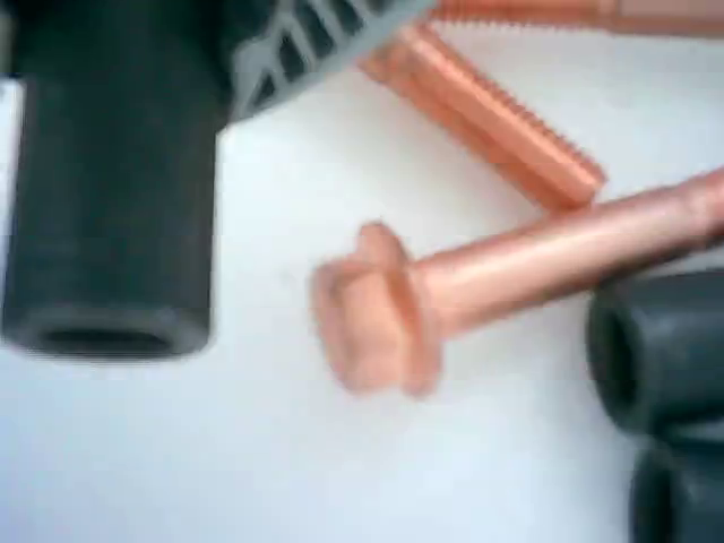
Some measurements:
- range to the surface at [613, 161] (centimetres): 18
- the surface at [529, 85] to the surface at [190, 373] straight line (centimetres): 15
- the surface at [339, 227] distance to camera (centimetres): 17
- Euclidean distance the surface at [339, 227] to the surface at [552, 109] (centimetres): 8
- camera-to-surface at [190, 373] distance (centimetres): 17
